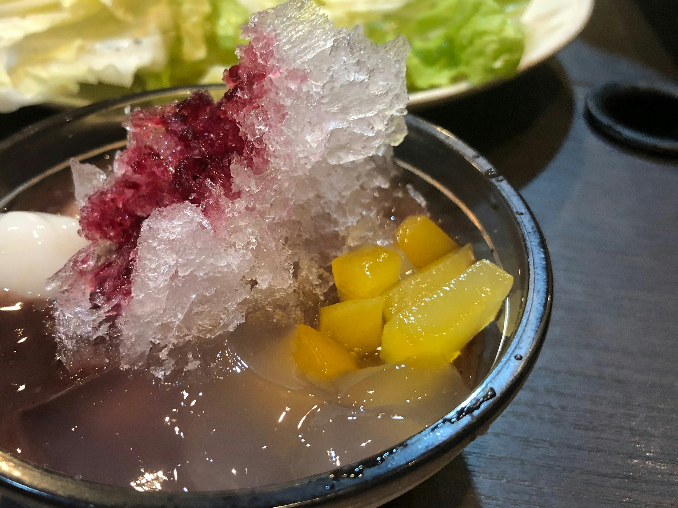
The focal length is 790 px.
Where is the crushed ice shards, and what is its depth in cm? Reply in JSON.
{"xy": [234, 192], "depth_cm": 16.2}
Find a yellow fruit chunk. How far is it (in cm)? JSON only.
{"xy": [446, 315], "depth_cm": 15.3}
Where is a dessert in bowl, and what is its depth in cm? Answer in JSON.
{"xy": [218, 297], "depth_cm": 16.1}
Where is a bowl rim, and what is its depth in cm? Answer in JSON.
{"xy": [205, 502], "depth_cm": 12.4}
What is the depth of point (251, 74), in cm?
16.5
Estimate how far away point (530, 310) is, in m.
0.148
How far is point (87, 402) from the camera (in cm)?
15.6
